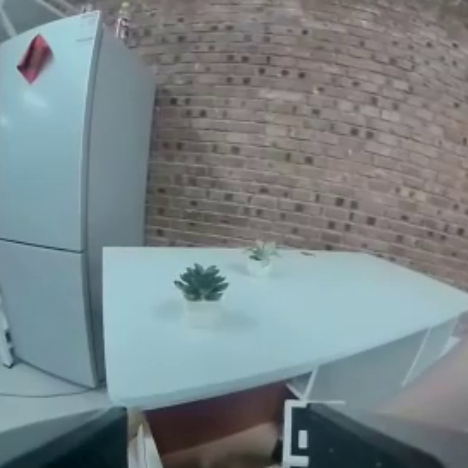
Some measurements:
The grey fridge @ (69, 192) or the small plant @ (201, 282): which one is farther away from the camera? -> the grey fridge
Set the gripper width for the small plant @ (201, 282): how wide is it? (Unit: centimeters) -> 6.2 centimetres
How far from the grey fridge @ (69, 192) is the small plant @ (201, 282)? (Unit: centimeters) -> 68.7 centimetres
